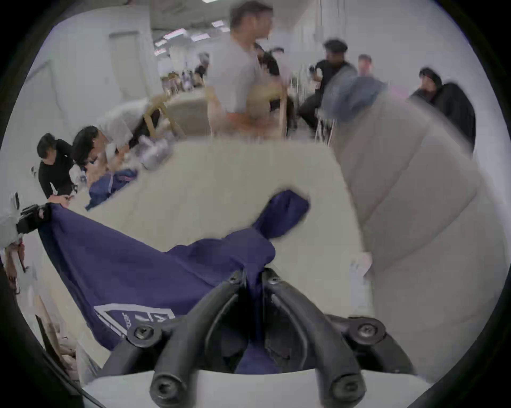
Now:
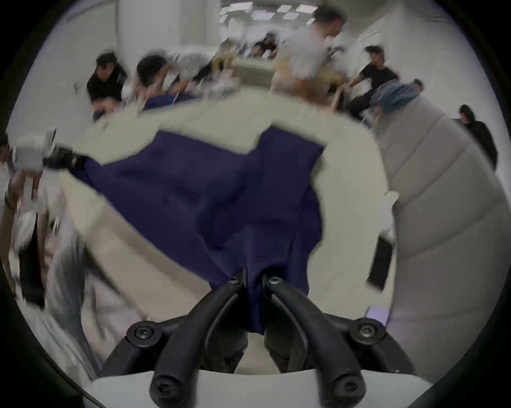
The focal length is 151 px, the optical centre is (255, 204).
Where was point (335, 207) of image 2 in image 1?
hidden
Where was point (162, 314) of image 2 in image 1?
out of view
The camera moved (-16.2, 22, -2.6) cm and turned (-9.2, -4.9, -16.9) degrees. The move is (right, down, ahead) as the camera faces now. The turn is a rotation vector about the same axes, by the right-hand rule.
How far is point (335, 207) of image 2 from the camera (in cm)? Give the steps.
Same point in image 1: hidden, so can't triangulate
Depth by eye ~ 34.7 cm
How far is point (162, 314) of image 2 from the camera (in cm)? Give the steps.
Same point in image 1: out of view, so can't triangulate
Depth by eye ~ 20.2 cm
